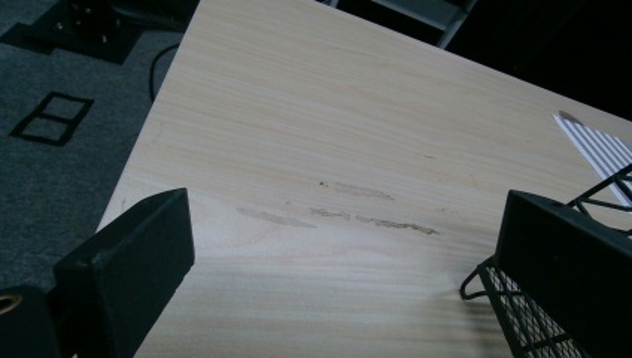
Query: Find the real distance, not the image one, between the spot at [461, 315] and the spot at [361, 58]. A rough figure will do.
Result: I get 28 cm.
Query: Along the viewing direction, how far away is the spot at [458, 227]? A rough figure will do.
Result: Depth: 25 cm.
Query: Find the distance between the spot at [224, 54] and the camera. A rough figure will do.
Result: Maybe 28 cm.
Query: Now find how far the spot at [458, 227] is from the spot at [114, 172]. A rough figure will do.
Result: Estimated: 99 cm.
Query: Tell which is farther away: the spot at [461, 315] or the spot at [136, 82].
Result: The more distant is the spot at [136, 82].
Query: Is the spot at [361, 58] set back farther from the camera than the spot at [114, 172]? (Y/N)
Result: N
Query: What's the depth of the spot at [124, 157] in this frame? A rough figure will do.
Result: Approximately 99 cm.
